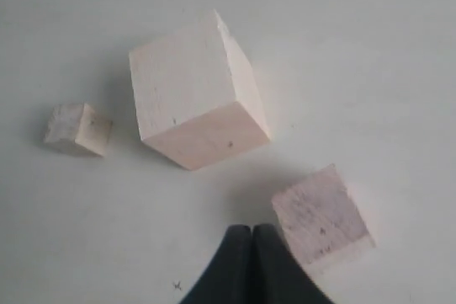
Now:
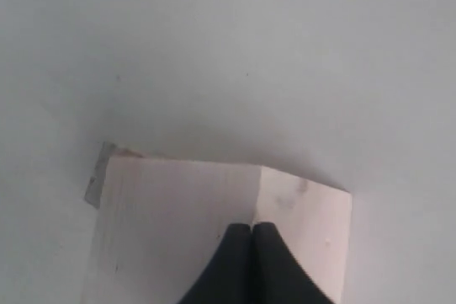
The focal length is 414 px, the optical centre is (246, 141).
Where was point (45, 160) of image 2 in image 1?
out of view
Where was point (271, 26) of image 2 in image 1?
[155, 39]
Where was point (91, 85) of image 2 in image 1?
[32, 101]
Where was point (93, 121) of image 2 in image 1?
[38, 121]
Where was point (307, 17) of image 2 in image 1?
[173, 31]
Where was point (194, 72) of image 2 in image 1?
[112, 72]
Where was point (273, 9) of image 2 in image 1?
[154, 32]
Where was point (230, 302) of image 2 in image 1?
on the gripper
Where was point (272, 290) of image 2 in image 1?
on the gripper
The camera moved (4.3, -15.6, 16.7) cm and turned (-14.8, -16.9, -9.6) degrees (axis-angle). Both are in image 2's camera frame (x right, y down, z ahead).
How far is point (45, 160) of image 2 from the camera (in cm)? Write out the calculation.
Same point in image 1: out of view, so can't triangulate
Depth ~ 33.9 cm
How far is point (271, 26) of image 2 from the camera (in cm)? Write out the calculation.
Same point in image 1: (155, 39)
Lens distortion: small
Corrected for the turn = (155, 39) rotated by (14.8, 16.9, 9.6) degrees = (305, -88)
Parallax in y = -88 - 26 = -114 px
Pixels from centre = -88 - 141 = -229 px
Depth = (focal length * move down - pixels from centre * move ahead) / parallax = (414 * (-15.6) - (-229) * 16.7) / (-114) = (-6458.4 - (-3824.3)) / (-114) = -2634.1 / (-114) = 23.1 cm
